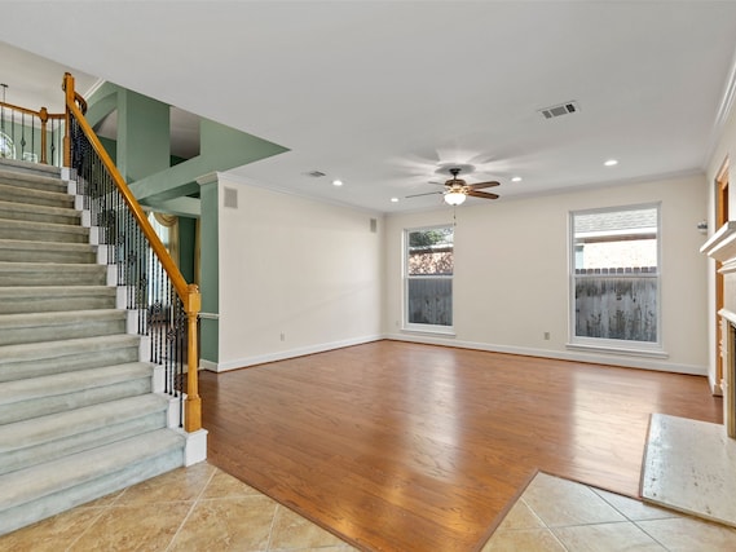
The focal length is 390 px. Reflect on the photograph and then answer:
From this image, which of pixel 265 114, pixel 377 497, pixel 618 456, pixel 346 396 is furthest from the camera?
pixel 346 396

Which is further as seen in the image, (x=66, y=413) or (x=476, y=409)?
(x=476, y=409)

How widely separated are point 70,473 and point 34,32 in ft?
8.29

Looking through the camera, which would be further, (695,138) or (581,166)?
(581,166)

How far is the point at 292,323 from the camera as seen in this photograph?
6.23 meters

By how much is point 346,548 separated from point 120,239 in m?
3.28

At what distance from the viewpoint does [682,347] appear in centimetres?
510

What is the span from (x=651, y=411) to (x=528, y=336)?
2.70 metres

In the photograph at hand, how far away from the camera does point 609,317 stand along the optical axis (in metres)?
5.81

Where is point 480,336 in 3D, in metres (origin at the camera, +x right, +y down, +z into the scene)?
(1.98, 1.07, 6.82)

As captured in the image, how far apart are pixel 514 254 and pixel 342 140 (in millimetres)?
3818

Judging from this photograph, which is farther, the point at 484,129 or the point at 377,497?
the point at 484,129

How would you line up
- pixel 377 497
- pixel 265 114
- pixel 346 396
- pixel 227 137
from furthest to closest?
1. pixel 227 137
2. pixel 346 396
3. pixel 265 114
4. pixel 377 497

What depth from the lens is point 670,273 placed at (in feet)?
17.0

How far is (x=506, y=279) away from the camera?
655cm

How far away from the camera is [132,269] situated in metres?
3.51

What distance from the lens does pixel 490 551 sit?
5.94 feet

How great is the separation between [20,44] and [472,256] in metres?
6.14

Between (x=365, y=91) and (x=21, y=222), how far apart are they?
3.18 meters

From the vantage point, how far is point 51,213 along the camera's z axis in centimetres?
375

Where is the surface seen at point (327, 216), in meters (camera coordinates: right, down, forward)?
(-0.70, -1.05, 6.90)

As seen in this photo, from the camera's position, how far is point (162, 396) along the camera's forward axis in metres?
2.85

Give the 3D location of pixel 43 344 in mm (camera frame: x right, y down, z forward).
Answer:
(-2218, 468, 2692)
